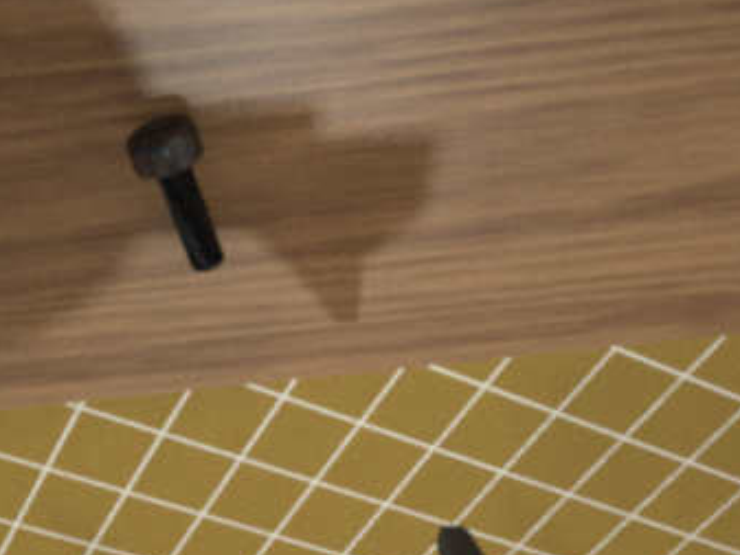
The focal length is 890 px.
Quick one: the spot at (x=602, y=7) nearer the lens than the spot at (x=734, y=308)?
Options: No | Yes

Yes

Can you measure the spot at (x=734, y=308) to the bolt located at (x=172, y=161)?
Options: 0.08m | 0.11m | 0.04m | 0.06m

0.11m

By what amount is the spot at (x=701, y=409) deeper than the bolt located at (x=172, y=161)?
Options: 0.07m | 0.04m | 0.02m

0.07m

